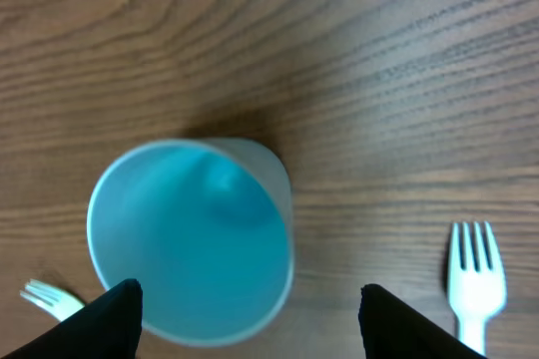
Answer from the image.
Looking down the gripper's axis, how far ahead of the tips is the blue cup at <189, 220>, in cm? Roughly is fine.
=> roughly 7 centimetres
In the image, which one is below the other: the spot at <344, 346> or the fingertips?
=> the spot at <344, 346>
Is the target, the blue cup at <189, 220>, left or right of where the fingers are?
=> left
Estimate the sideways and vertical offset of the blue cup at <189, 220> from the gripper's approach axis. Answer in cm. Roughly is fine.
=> 3 centimetres to the left / 2 centimetres down
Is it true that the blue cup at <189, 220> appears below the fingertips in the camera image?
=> no
